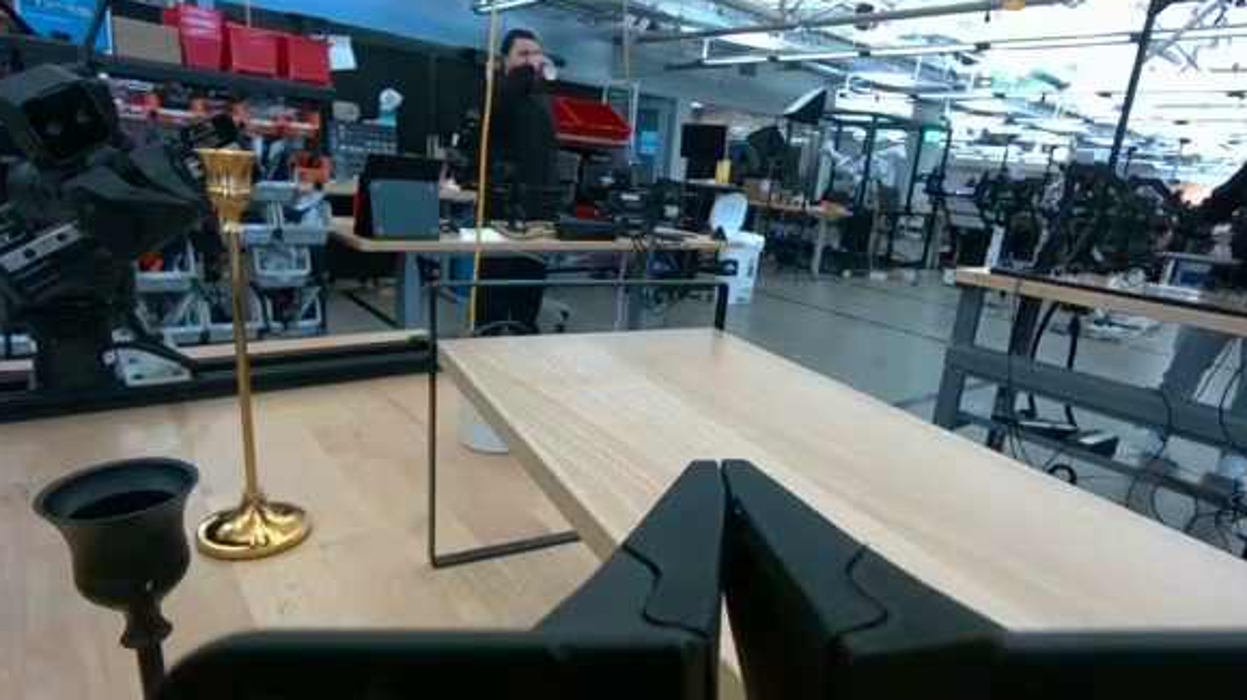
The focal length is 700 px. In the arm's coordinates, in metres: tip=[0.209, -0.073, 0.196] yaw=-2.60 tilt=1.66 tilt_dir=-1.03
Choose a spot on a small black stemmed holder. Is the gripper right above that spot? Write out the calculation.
Small black stemmed holder: pixel (113, 505)
Where the gripper would land: below the image
Offset right in the image: about -0.144 m
Offset up in the image: about 0.060 m
Image right, in the arm's axes = (cos(yaw), sin(yaw)) = (cos(-2.60), sin(-2.60)) = (-0.857, -0.516)
Image up, in the arm's axes = (-sin(yaw), cos(yaw)) = (0.516, -0.857)
Move = offset right * image right + offset up * image up = -0.144 * (-0.857, -0.516) + 0.060 * (0.516, -0.857) = (0.154, 0.023) m
Goal = tip + move = (0.209, -0.073) + (0.154, 0.023) = (0.363, -0.050) m
Distance to move = sqrt(0.154^2 + 0.023^2) = 0.156 m
Lined up (within 0.02 m)? 0.156 >= 0.02, so no
